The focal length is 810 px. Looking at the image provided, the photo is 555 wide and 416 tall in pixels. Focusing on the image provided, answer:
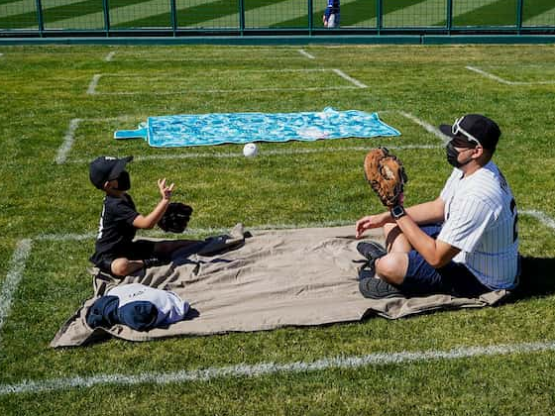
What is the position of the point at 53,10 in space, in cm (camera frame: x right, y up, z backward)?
(-800, 706, -2918)

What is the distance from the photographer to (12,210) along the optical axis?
29.4ft

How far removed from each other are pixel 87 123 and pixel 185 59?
8342mm

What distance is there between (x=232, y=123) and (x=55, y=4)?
19734mm

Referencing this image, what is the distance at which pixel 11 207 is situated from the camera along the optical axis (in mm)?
9057

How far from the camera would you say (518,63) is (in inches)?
779

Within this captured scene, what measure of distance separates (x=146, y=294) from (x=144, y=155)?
5.38m

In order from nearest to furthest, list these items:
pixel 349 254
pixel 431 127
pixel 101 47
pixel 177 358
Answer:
pixel 177 358
pixel 349 254
pixel 431 127
pixel 101 47

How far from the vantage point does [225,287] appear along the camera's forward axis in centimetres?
673

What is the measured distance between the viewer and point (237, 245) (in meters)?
7.49

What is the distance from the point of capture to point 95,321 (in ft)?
19.5

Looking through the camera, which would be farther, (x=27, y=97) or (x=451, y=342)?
(x=27, y=97)

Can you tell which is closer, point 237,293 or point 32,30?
point 237,293

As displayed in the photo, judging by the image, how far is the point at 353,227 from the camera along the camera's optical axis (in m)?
8.01

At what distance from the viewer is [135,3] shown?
97.9 ft

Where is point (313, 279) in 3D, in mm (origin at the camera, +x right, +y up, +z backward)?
(303, -600, -6768)

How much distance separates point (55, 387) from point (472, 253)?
316 centimetres

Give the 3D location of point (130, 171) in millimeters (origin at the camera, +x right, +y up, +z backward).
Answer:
(-1888, 467, -10513)

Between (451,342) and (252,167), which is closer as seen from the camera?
(451,342)

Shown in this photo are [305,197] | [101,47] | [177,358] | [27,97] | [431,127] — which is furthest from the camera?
[101,47]

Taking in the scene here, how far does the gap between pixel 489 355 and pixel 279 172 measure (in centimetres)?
516

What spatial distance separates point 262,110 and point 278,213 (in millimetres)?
5885

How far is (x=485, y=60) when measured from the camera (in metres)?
20.6
